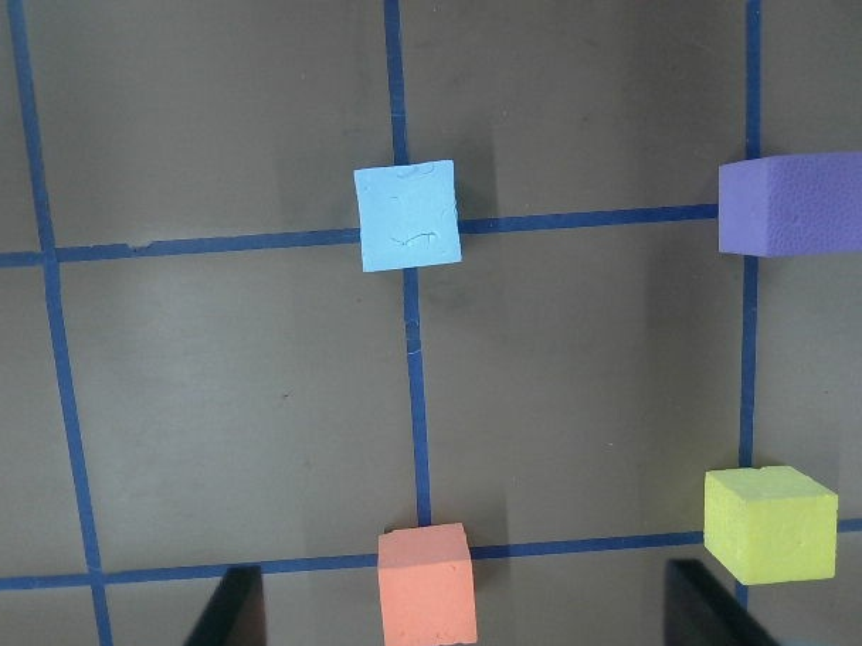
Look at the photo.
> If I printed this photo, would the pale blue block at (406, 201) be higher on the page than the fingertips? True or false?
True
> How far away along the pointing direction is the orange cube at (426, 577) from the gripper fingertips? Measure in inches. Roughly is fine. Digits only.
10
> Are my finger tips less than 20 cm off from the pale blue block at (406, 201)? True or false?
False
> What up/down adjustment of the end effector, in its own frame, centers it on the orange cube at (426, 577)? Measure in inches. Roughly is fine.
down: 5
